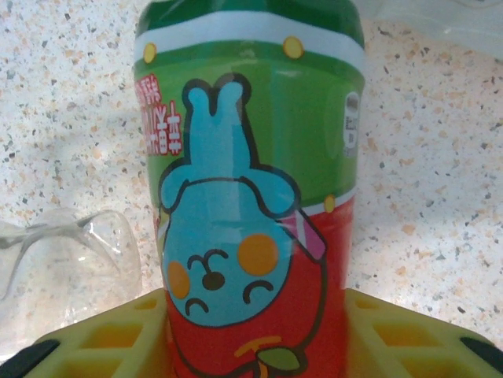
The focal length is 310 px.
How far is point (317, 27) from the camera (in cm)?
6.0
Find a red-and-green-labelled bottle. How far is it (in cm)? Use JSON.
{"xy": [250, 84], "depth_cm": 5.9}
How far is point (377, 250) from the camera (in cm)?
12.2
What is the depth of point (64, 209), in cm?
13.3
